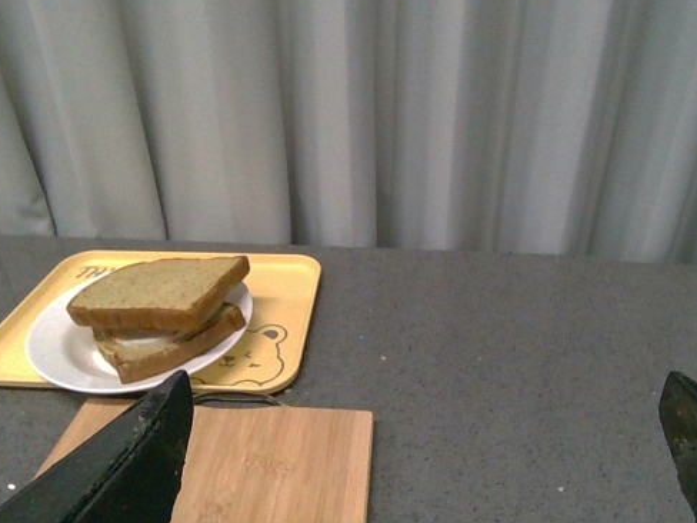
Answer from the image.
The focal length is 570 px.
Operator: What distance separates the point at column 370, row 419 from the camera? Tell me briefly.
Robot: Around 451 mm.
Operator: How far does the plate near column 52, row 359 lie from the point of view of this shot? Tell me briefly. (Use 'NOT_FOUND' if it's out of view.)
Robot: It's about 505 mm away.
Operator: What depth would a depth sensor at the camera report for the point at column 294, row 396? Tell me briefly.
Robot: I'd say 495 mm.
